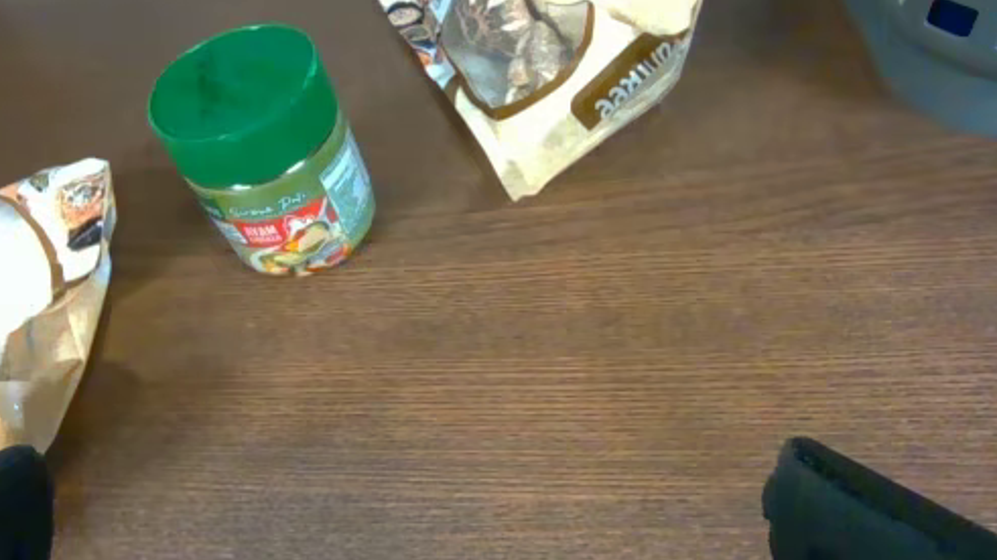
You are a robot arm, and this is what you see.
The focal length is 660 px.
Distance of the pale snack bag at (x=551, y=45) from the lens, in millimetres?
294 millimeters
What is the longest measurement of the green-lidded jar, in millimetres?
99 millimeters
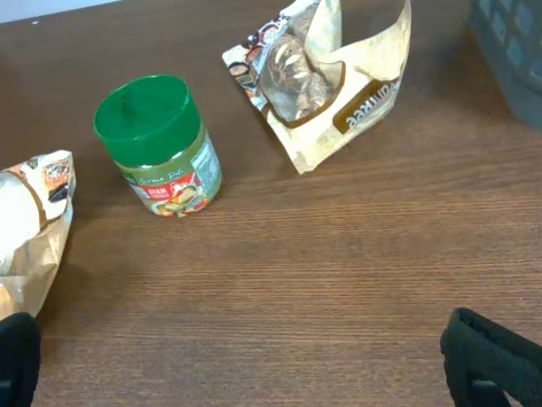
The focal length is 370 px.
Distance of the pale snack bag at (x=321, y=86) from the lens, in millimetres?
295 millimeters
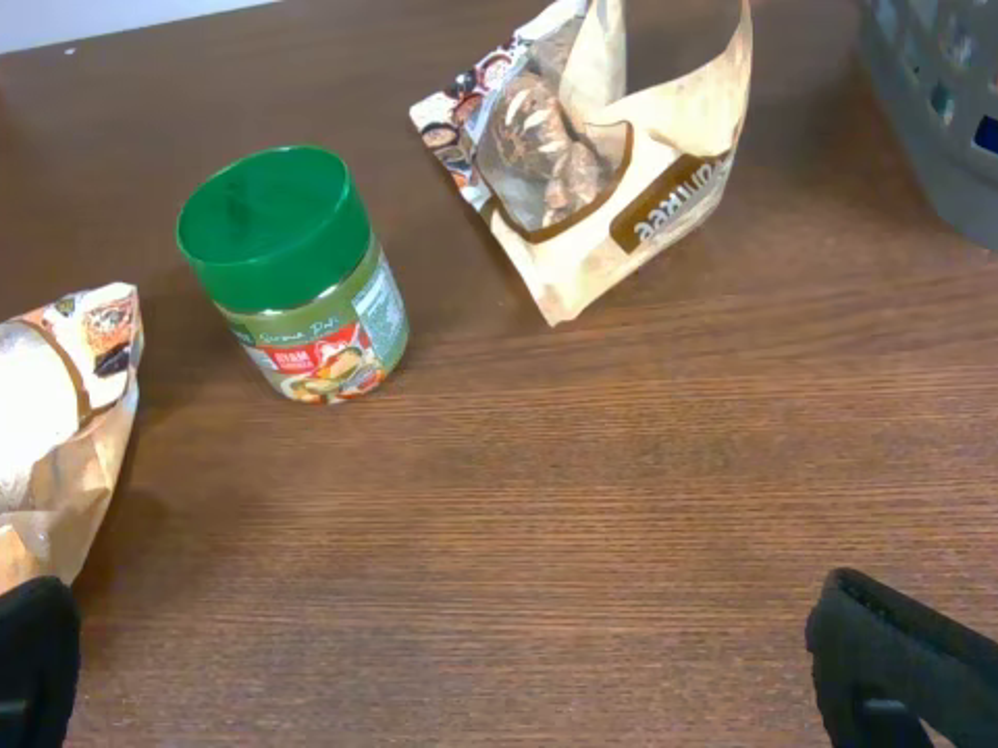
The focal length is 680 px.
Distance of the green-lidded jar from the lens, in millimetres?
230 millimeters
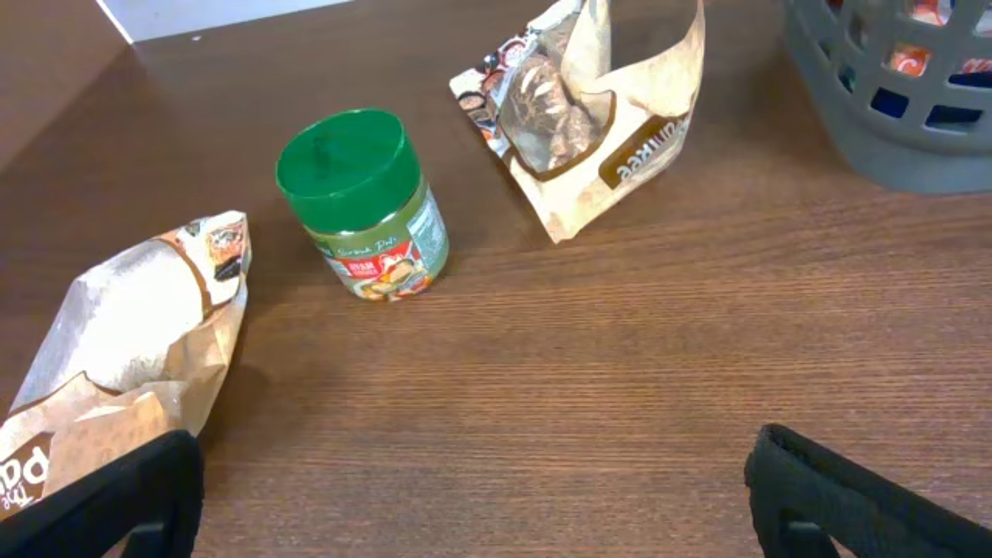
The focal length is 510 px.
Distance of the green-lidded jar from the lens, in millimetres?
228 millimeters
